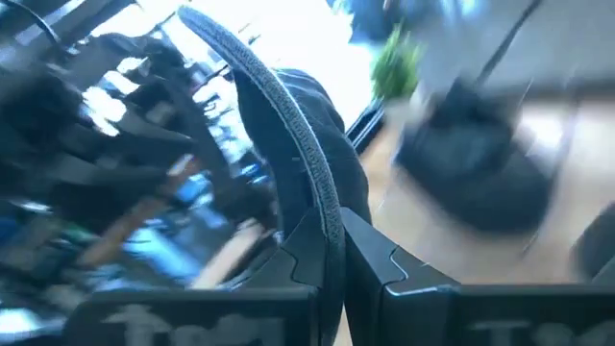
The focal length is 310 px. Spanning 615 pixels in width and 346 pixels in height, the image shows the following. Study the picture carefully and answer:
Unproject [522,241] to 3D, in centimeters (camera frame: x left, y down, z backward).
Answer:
(-23.5, 7.4, -33.7)

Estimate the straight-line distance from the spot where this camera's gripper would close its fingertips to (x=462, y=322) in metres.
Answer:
0.072

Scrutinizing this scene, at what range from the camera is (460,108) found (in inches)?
14.03

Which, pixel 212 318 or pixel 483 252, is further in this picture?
pixel 483 252

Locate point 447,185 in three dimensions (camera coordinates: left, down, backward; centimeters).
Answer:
(-16.5, 1.3, -36.6)

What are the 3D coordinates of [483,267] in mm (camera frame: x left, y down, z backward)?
(-198, 105, -346)

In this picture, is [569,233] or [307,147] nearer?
[307,147]

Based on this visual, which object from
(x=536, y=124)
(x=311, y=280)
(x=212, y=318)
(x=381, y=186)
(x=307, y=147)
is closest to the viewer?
(x=212, y=318)

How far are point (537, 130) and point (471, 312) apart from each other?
0.487 m

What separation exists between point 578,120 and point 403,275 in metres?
0.462

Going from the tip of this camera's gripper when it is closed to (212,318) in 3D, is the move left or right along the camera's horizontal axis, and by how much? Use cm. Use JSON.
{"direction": "left", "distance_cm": 2.1}

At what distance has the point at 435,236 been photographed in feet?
1.361

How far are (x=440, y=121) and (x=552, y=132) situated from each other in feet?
0.537

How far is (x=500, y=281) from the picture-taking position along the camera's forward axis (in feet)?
1.069

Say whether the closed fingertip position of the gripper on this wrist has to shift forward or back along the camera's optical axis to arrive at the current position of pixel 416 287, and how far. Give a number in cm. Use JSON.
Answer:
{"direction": "back", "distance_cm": 5.2}

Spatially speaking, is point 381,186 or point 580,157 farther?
point 381,186

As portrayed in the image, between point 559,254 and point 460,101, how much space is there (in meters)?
0.185

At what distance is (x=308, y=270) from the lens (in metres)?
0.064

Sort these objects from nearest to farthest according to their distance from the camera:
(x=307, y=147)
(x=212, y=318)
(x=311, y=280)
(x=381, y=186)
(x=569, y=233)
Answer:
(x=212, y=318) → (x=311, y=280) → (x=307, y=147) → (x=569, y=233) → (x=381, y=186)

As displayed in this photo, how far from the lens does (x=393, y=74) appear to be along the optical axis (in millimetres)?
551

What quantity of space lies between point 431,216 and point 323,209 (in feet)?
1.305

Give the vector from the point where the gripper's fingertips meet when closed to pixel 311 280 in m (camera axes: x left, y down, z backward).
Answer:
(0.009, 0.002, 0.049)

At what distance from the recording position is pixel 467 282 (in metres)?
0.347

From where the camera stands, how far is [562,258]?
0.992 feet

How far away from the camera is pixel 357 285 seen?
7.8 cm

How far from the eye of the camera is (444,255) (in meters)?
0.388

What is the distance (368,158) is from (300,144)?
57.4 centimetres
